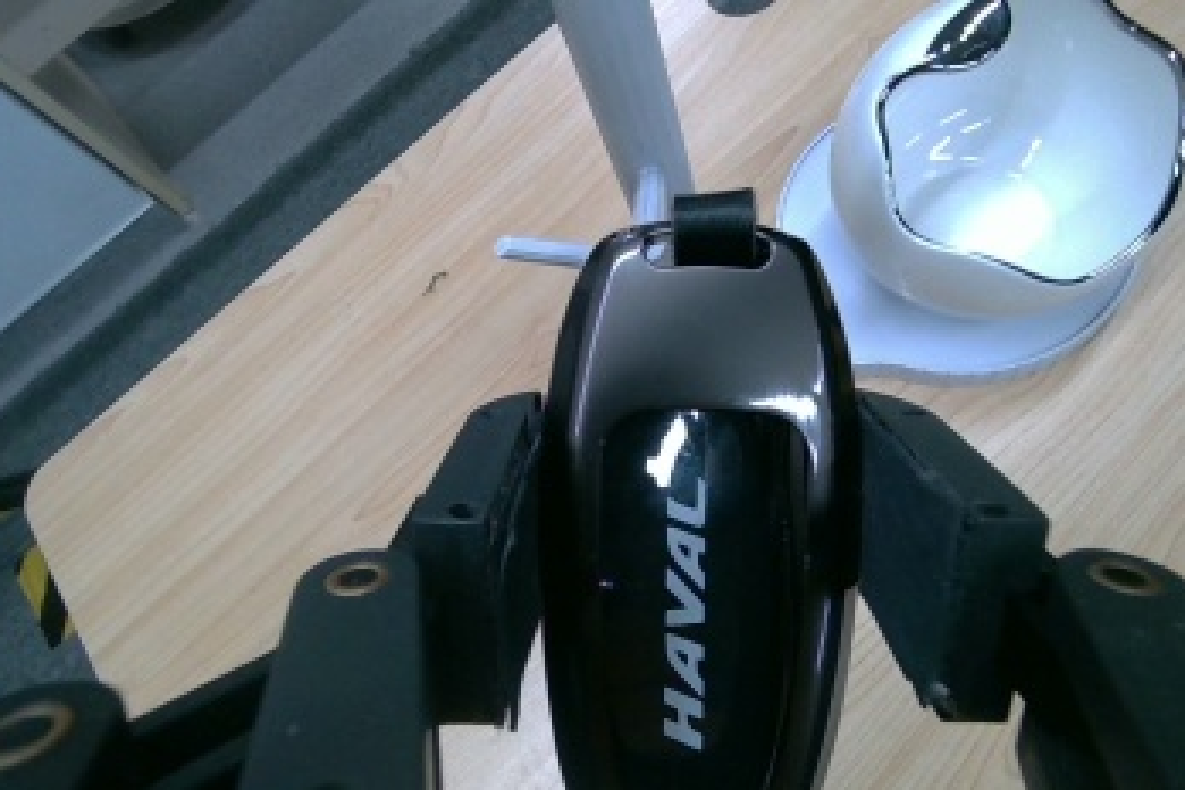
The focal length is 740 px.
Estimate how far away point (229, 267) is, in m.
1.280
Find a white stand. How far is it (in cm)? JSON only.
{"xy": [638, 90], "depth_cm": 16.2}
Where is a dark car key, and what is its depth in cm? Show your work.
Position in the image: (699, 512)
Edge pixels: (543, 503), (856, 503)
Apparent size = 856 - 543 = 313 px
Physical size ≈ 4.0 cm
Depth = focal length · physical size / apparent size = 740 · 4.0 / 313 = 9.5 cm
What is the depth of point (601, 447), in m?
0.094
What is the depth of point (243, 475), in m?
0.415
